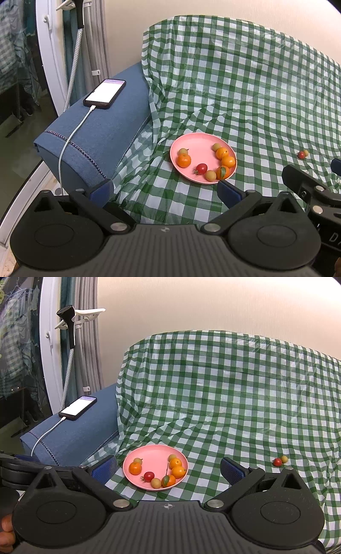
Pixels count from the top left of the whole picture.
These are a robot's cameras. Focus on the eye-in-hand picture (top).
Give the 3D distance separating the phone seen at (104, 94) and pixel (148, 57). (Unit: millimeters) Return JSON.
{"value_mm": 319}
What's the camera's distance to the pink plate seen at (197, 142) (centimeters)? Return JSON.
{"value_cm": 50.8}
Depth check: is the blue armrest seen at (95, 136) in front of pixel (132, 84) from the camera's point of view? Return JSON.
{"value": true}
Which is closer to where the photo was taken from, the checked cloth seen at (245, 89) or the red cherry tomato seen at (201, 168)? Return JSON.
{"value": "red cherry tomato"}
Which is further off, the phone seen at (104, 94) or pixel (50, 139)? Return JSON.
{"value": "phone seen at (104, 94)"}
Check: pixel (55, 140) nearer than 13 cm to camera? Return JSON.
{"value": false}
